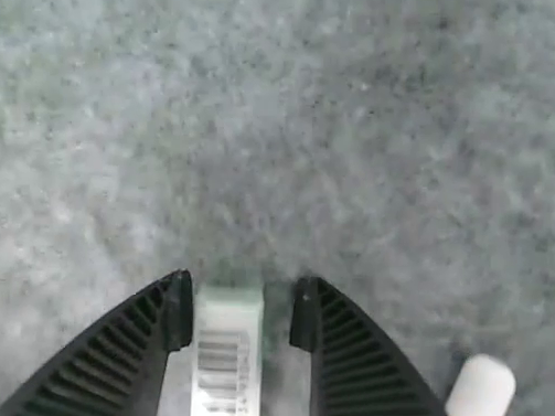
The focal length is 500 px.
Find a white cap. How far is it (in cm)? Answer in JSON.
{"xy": [479, 387], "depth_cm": 11.1}
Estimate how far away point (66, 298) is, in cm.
12.6
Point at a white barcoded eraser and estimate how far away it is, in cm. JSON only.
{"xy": [226, 366], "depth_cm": 11.5}
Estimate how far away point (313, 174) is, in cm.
11.8
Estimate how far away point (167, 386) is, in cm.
12.5
